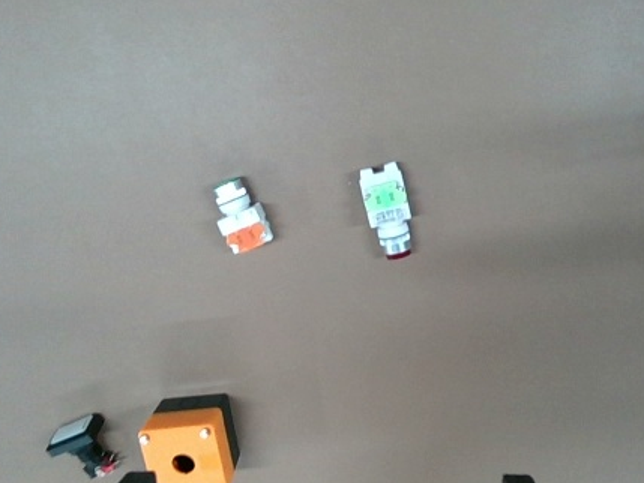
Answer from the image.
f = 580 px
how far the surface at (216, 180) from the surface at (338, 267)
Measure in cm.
About 13.7 centimeters.
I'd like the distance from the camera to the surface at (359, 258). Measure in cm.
About 55.0 centimeters.
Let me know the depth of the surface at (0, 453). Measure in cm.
About 62.2 centimeters.
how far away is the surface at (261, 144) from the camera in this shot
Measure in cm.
About 53.2 centimeters.
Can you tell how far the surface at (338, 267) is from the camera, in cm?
About 55.3 centimeters.
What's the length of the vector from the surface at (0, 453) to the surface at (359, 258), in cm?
About 43.5 centimeters.
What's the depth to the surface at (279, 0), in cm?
About 50.5 centimeters.
